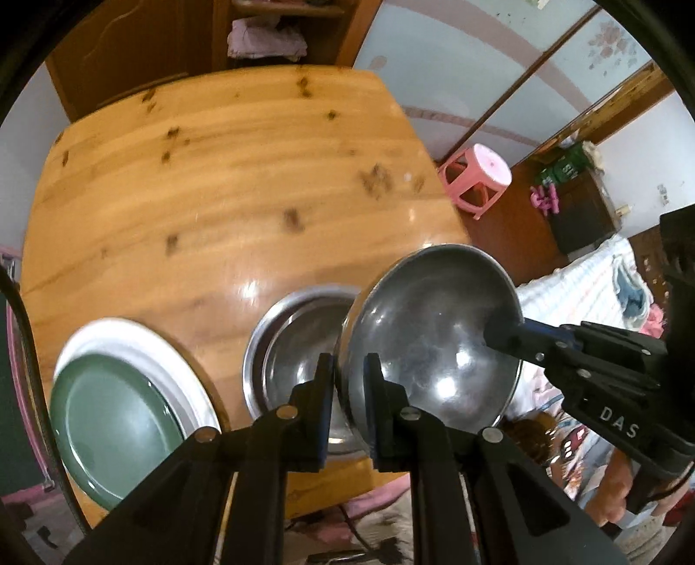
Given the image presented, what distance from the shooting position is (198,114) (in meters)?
0.280

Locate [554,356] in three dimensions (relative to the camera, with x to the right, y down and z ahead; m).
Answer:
(0.102, 0.030, 0.099)

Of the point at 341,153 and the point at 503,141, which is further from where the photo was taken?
the point at 503,141

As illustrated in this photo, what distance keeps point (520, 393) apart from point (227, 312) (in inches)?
24.70

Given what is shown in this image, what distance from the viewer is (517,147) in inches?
50.62

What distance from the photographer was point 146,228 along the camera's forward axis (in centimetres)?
23.4

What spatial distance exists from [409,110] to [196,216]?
0.989m

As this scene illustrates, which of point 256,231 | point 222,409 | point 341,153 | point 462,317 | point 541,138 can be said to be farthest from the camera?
point 541,138

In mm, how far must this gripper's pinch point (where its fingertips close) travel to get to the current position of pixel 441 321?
65

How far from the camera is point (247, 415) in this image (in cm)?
22.9

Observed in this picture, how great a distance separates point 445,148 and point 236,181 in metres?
1.314

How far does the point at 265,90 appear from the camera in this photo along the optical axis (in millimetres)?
320

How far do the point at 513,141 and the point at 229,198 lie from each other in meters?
1.713

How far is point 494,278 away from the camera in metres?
0.137

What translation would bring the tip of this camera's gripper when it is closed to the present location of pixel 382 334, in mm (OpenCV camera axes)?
(20, -14, 11)

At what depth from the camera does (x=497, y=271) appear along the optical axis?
13.5 cm

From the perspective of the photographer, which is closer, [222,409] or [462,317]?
[462,317]

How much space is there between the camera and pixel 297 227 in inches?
11.23

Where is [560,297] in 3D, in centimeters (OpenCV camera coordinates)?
(74.1, 1.0, 70.4)

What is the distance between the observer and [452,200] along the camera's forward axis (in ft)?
3.937

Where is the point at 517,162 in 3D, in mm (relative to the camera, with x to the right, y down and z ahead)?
(1272, -981, 1499)

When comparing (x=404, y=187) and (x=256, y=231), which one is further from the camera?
(x=404, y=187)

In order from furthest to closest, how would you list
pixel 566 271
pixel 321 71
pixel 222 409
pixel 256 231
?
pixel 566 271, pixel 321 71, pixel 256 231, pixel 222 409

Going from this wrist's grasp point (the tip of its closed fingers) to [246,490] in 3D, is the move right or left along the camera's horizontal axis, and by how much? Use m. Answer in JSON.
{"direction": "left", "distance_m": 0.023}

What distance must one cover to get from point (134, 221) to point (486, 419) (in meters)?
0.381

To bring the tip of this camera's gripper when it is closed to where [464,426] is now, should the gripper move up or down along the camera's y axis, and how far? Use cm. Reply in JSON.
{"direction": "down", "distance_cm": 4.5}
